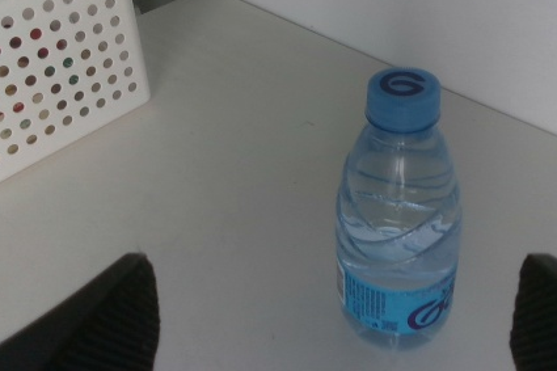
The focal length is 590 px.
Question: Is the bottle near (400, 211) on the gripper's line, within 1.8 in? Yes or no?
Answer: no

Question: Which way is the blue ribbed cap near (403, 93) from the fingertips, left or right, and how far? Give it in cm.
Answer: Estimate: 3.2 cm right.

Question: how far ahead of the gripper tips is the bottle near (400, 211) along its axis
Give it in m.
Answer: The bottle near (400, 211) is 0.139 m ahead.

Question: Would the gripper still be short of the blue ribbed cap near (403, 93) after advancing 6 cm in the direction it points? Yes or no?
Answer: yes

